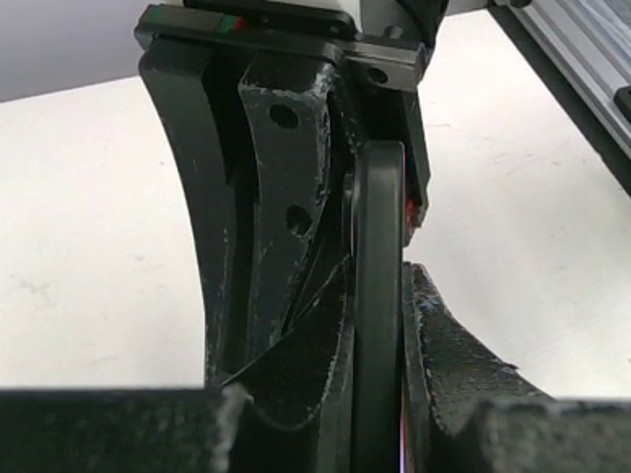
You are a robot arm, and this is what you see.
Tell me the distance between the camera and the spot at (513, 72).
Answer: ~57.8 cm
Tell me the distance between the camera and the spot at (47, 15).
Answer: ~56.6 cm
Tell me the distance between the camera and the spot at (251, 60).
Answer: ~16.4 cm
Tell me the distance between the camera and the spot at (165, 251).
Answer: ~46.9 cm
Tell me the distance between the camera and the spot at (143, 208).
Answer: ~49.1 cm
